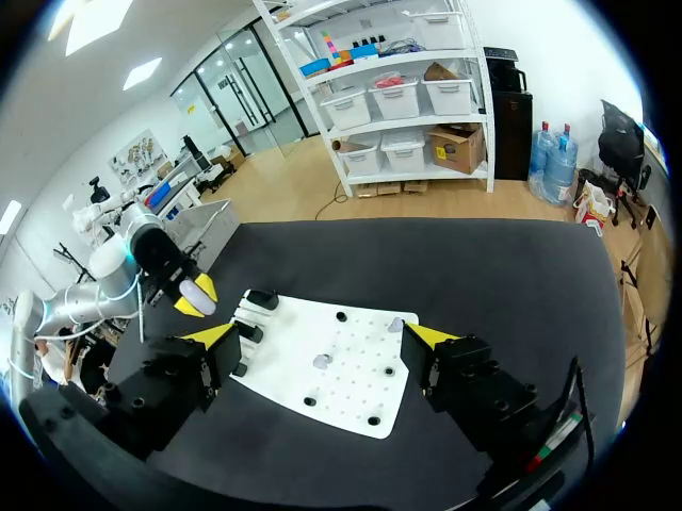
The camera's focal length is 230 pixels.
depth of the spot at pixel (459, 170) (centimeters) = 128
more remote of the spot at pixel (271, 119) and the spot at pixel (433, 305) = spot at pixel (271, 119)
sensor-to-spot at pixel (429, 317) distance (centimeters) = 25
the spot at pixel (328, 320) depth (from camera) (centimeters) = 30
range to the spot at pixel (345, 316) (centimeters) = 29
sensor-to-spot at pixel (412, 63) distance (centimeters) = 113
